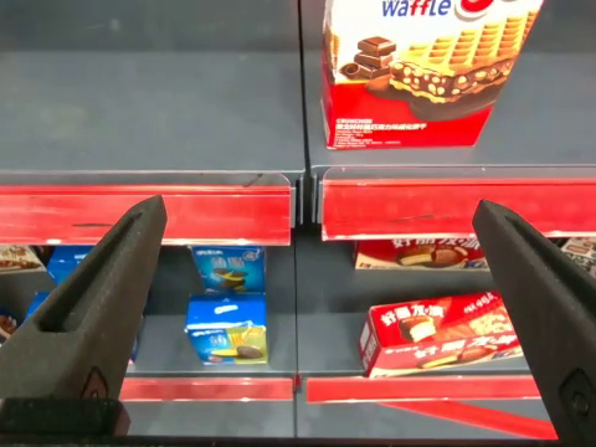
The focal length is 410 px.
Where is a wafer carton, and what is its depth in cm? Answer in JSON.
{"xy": [421, 55], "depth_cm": 20.4}
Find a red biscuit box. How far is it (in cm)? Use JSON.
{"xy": [428, 334], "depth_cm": 48.3}
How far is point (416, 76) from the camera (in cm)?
21.3
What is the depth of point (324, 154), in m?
0.250
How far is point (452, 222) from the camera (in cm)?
25.0
